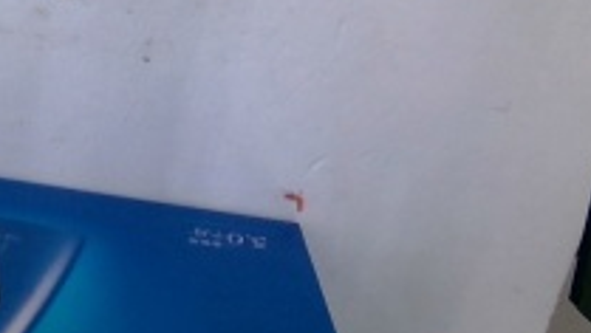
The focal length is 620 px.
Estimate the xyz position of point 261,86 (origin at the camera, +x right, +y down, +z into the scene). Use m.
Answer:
(-0.015, -0.035, 0.267)

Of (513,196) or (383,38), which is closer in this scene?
(383,38)

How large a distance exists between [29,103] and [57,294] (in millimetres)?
105

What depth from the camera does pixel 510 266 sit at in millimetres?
313

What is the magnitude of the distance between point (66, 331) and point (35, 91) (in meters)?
0.12

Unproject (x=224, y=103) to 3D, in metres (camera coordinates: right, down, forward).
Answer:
(-0.031, -0.028, 0.267)

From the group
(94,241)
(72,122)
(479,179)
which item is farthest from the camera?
(479,179)

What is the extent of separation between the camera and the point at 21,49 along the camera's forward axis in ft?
0.81

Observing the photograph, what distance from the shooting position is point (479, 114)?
0.937 feet

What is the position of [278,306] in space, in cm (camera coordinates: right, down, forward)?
(-0.6, 4.8, 21.1)

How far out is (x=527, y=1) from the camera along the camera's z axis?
0.27 metres

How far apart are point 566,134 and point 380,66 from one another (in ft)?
0.31

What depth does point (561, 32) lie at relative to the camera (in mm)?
279

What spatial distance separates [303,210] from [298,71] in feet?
0.21

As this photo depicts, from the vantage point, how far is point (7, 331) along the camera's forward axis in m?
0.16

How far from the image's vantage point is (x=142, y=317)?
185 millimetres

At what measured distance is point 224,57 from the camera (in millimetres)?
260

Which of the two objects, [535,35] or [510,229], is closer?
[535,35]

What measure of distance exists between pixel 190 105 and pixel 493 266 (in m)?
0.17

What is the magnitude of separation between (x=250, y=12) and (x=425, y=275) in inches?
5.99

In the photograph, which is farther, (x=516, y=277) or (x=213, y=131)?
(x=516, y=277)

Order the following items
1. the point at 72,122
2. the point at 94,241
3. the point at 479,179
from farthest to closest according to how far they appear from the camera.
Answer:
the point at 479,179 > the point at 72,122 > the point at 94,241

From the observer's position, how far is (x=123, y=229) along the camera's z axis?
240 millimetres
